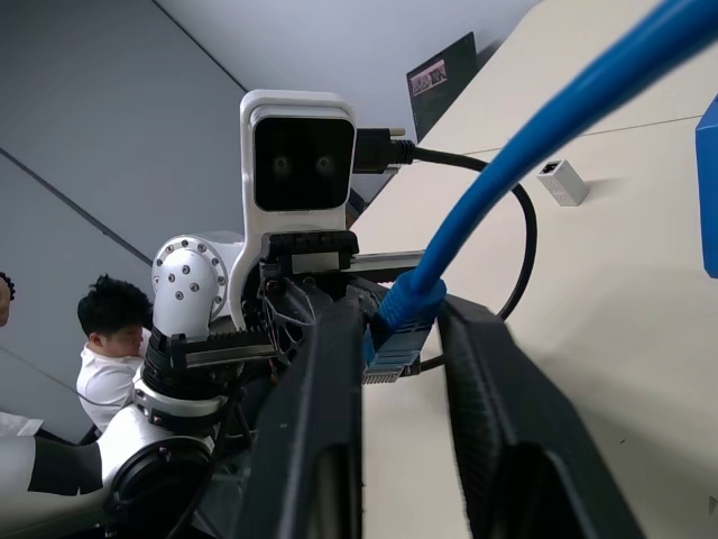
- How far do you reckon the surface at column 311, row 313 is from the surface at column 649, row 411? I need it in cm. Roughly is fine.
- approximately 20 centimeters
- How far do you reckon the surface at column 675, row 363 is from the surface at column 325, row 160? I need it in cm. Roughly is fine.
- approximately 21 centimeters
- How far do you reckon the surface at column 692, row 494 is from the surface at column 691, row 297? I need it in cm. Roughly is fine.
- approximately 11 centimeters
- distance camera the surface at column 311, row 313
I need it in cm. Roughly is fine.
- approximately 15 centimeters
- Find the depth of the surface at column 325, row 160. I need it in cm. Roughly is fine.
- approximately 18 centimeters
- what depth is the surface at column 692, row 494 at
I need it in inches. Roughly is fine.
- approximately 8 inches
